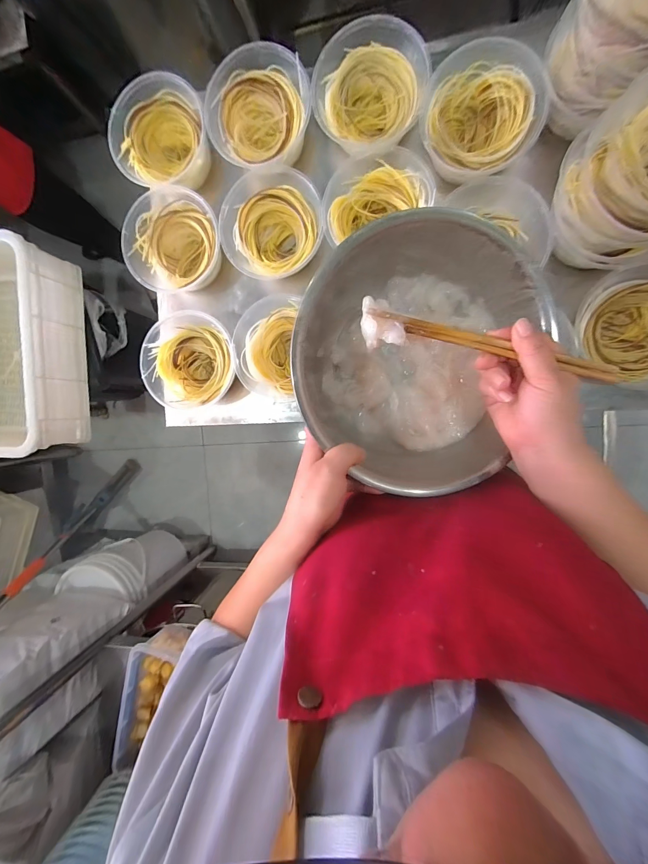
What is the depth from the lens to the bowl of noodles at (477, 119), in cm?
49.0
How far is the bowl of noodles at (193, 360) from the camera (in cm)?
60.0
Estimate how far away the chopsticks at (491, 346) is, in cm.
31.1
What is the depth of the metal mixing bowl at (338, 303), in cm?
37.5
